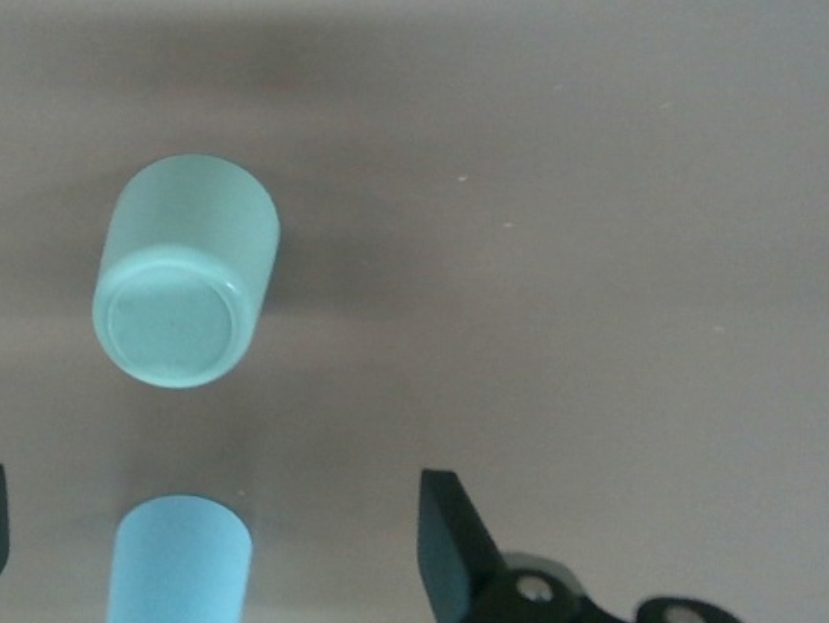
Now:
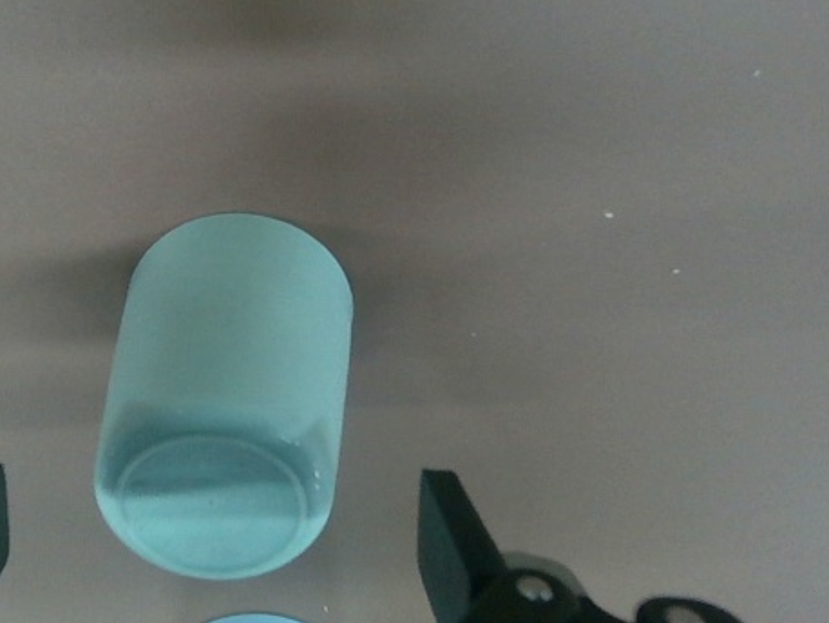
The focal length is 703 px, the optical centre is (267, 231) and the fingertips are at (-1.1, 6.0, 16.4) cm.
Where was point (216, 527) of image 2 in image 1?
[173, 338]
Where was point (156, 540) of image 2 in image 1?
[131, 349]
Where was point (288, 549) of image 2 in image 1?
[220, 362]
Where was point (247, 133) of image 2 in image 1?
[212, 96]
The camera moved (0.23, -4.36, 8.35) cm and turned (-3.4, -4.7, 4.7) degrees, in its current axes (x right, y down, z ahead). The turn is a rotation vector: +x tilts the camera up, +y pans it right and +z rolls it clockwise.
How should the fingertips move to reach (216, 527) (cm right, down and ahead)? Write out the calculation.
Match in image 1: (173, 338)
Lens distortion: small
With the camera's turn undone = (173, 338) rotated by (3.4, 4.7, -4.7) degrees = (239, 300)
Shift in y = 300 − 527 = -227 px
Pixels from centre = 300 − 231 = 69 px
Depth = (focal length × move down − pixels from centre × move ahead) ÷ shift = (703 × (-4.36) − 69 × 8.35) ÷ (-227) = (-3065.08 − 576.15) ÷ (-227) = -3641.23 ÷ (-227) = 16.0 cm
Right of the camera = (x − centre x) × depth ÷ focal length = (216 − 267) × 16.0 ÷ 703 = -1.2 cm
Down from the camera = (y − centre y) × depth ÷ focal length = (527 − 231) × 16.0 ÷ 703 = 6.7 cm
From the fingertips = (right, down, depth) − fingertips = (-1.2, 6.7, 16.0) − (-1.1, 6.0, 16.4) = (-0.1, 0.7, -0.4) cm
Between the fingers? yes
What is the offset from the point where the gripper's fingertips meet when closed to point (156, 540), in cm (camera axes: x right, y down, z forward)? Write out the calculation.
Match in image 1: (131, 349)
Lens distortion: small
With the camera's turn undone = (131, 349) rotated by (3.4, 4.7, -4.7) degrees = (199, 314)
Shift in y = 314 − 540 = -226 px
Pixels from centre = 314 − 231 = 83 px
Depth = (focal length × move down − pixels from centre × move ahead) ÷ shift = (703 × (-4.36) − 83 × 8.35) ÷ (-226) = (-3065.08 − 693.05) ÷ (-226) = -3758.13 ÷ (-226) = 16.6 cm
Right of the camera = (x − centre x) × depth ÷ focal length = (156 − 267) × 16.6 ÷ 703 = -2.6 cm
Down from the camera = (y − centre y) × depth ÷ focal length = (540 − 231) × 16.6 ÷ 703 = 7.3 cm
From the fingertips = (right, down, depth) − fingertips = (-2.6, 7.3, 16.6) − (-1.1, 6.0, 16.4) = (-1.5, 1.3, 0.2) cm
Between the fingers? maybe
